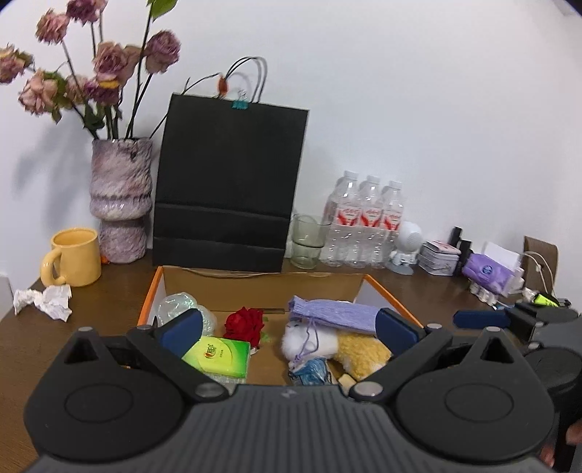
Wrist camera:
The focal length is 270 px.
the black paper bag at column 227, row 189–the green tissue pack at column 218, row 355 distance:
0.31m.
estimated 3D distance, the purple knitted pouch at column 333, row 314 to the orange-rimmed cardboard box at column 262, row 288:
0.13m.
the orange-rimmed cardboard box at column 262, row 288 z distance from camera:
0.40m.
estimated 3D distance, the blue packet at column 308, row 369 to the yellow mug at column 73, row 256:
0.39m.
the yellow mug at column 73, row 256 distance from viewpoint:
0.34m.
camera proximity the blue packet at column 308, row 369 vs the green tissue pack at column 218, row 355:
The green tissue pack.
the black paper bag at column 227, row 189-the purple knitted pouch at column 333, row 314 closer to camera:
The purple knitted pouch.
